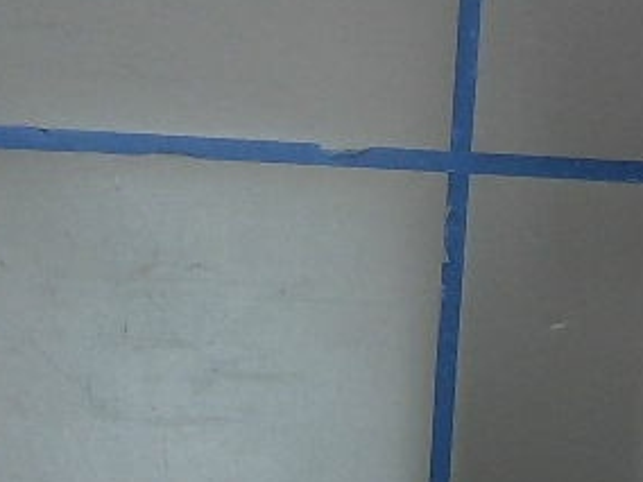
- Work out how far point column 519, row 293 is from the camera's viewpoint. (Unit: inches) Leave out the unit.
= 19.1
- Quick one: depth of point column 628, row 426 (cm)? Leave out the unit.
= 48.6
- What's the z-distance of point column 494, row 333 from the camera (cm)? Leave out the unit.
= 48.8
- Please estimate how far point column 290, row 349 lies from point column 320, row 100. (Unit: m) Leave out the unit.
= 0.115
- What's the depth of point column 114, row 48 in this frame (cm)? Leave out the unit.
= 49.2
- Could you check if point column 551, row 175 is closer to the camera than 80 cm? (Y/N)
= Y
